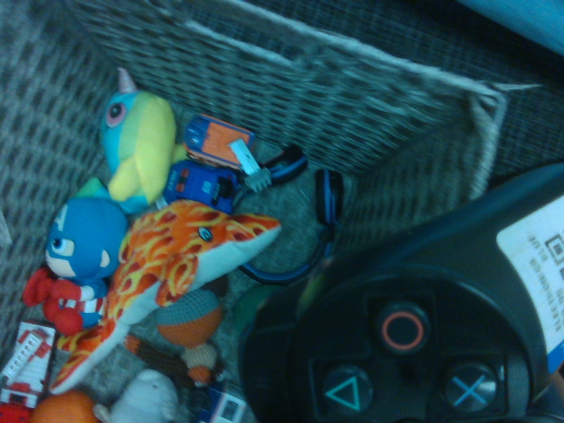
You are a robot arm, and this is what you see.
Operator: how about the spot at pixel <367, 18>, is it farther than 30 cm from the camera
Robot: Yep
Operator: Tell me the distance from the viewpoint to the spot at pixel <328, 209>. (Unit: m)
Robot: 0.534
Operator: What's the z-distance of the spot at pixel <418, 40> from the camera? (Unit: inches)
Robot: 22.5
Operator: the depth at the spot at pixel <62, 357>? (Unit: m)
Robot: 0.530
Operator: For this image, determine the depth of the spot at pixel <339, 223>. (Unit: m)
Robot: 0.540
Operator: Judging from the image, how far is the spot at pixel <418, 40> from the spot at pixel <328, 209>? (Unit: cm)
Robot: 20.9
